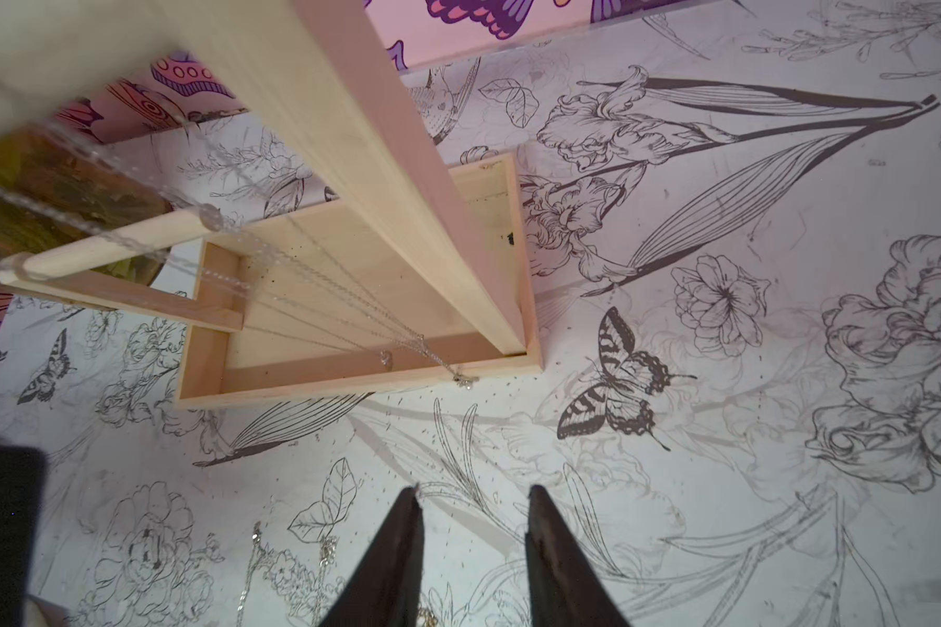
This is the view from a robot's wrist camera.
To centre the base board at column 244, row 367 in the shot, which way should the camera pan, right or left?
left

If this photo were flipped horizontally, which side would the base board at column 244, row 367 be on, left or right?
right

